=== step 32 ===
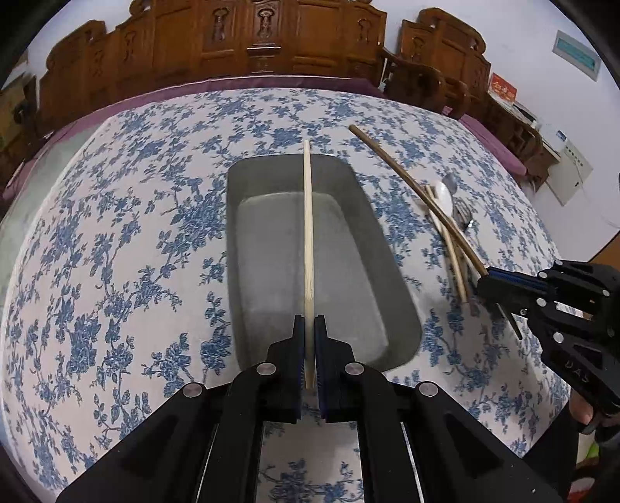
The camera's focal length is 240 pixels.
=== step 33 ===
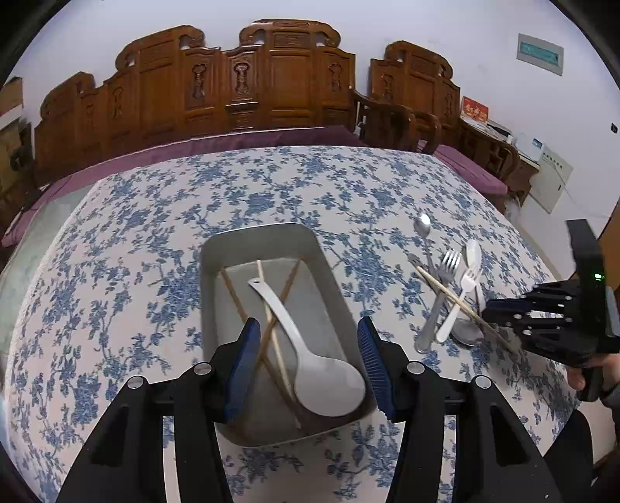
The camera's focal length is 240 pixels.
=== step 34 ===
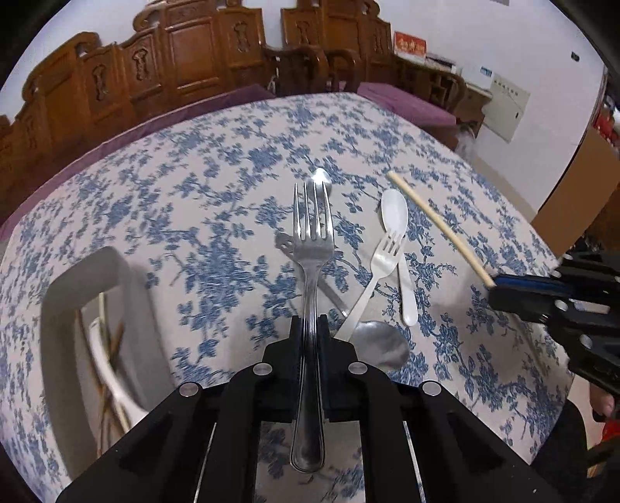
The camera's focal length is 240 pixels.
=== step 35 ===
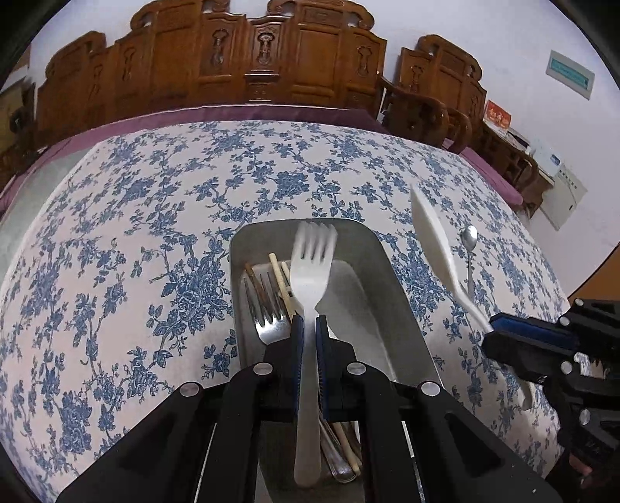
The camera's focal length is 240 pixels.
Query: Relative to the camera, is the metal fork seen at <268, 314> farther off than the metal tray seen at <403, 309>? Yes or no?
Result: yes
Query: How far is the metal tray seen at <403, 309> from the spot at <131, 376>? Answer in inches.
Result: 8.9
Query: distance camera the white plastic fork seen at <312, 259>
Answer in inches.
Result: 5.7
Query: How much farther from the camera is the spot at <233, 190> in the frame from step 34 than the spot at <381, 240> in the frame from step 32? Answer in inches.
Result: 3.3
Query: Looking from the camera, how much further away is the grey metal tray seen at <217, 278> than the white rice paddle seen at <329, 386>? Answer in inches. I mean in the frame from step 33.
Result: 3.4
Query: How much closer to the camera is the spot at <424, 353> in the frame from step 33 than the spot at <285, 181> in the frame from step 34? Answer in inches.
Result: 2.5
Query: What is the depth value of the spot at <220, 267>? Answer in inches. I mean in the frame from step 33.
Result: 10.5
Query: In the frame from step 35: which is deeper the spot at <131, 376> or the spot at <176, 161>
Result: spot at <176, 161>
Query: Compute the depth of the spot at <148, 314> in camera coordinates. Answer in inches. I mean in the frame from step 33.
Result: 8.8
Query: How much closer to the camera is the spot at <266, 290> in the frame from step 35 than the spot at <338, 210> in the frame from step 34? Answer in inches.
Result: 2.0
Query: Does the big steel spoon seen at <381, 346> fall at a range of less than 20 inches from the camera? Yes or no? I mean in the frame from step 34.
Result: yes
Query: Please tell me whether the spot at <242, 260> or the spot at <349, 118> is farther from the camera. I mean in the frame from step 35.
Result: spot at <349, 118>
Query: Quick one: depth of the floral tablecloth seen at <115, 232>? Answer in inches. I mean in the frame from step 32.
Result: 8.3
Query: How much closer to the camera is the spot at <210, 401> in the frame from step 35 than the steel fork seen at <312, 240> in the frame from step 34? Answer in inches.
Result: 3.7
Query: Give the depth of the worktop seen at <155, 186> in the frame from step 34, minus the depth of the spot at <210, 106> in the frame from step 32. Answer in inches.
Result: -4.1
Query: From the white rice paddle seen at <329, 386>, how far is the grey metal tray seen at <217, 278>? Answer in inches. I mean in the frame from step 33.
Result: 6.8
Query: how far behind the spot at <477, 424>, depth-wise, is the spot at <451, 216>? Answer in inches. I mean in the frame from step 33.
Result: 14.6
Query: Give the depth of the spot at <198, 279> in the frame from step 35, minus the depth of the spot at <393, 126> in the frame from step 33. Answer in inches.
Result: -22.0
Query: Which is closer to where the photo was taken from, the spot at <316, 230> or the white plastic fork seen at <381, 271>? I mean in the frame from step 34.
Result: spot at <316, 230>
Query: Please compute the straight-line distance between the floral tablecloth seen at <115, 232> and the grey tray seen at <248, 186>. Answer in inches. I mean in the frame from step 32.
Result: 6.8
